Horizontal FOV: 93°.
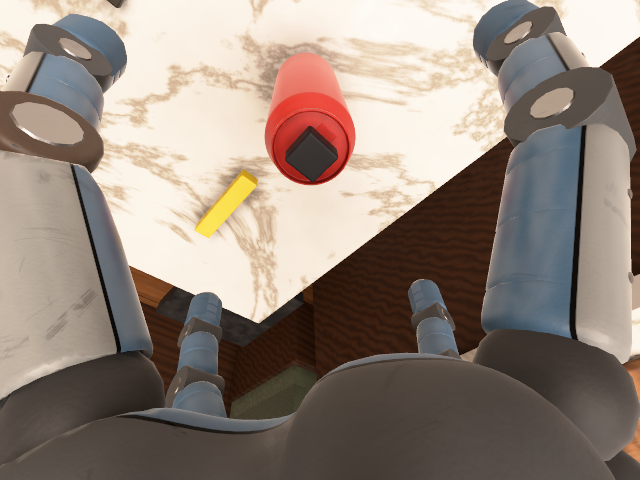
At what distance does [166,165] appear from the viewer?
0.390 metres

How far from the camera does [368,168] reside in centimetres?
40.8

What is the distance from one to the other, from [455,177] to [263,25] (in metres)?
1.086

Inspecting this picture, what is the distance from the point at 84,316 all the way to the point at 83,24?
0.352 feet

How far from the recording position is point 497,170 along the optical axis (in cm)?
107.4

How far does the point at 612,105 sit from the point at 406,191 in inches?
14.89

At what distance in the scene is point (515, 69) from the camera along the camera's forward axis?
0.088m

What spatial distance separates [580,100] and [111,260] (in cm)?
10.5

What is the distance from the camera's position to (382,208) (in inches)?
17.79

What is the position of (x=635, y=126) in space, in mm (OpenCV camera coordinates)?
(839, -302, 811)

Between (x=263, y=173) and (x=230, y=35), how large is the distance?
0.154 metres

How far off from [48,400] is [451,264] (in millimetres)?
1085

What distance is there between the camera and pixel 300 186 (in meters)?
0.420

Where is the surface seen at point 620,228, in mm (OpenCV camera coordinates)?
(54, -2, 55)

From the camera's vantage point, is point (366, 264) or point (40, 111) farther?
point (366, 264)

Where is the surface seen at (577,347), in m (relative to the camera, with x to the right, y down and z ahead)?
(0.040, 0.017, 0.048)

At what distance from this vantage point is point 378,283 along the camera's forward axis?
122.6 cm

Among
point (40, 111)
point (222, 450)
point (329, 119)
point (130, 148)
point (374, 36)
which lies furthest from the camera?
point (130, 148)

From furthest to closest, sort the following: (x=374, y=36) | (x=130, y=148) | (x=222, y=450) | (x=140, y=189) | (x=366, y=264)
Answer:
(x=366, y=264) > (x=140, y=189) > (x=130, y=148) > (x=374, y=36) > (x=222, y=450)

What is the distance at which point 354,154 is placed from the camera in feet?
1.292

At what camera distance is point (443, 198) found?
1.199 metres

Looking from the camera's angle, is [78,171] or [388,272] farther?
[388,272]

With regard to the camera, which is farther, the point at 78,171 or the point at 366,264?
the point at 366,264
